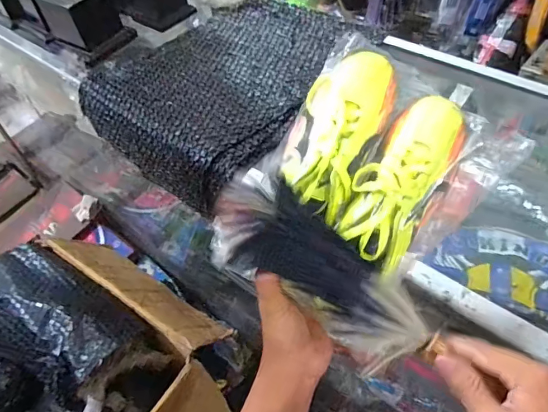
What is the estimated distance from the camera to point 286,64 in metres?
0.782

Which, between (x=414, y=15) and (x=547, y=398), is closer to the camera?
(x=547, y=398)

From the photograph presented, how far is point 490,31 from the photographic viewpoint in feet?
6.153

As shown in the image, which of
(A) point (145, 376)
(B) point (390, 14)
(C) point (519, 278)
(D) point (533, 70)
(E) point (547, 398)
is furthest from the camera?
(B) point (390, 14)

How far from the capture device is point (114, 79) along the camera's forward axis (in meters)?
0.791

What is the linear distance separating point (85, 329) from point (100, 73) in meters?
0.462

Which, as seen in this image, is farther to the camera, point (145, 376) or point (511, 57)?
point (511, 57)

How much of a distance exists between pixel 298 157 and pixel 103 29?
65.9cm

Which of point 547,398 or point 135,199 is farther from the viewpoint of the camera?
point 135,199

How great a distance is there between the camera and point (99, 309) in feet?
2.451

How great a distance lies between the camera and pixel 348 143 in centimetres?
39.4

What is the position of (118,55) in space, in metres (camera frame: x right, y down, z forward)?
(-0.300, -0.291, 0.853)

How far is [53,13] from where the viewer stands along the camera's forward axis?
84.6 cm

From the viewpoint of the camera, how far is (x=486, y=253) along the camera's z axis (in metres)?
0.603

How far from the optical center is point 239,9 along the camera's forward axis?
0.918 meters

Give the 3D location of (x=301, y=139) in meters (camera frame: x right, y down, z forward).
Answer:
(0.026, -0.065, 0.426)

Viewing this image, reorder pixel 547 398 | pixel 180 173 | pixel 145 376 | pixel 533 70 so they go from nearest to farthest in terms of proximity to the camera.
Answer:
pixel 547 398 → pixel 180 173 → pixel 145 376 → pixel 533 70

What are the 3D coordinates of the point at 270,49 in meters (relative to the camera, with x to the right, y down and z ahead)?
(-0.006, -0.289, 0.816)

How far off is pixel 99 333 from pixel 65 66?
1.653 ft

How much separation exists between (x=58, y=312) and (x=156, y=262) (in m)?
0.622

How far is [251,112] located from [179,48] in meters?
0.258

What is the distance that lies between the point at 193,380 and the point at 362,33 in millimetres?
694

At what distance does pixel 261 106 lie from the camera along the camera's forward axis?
707 millimetres
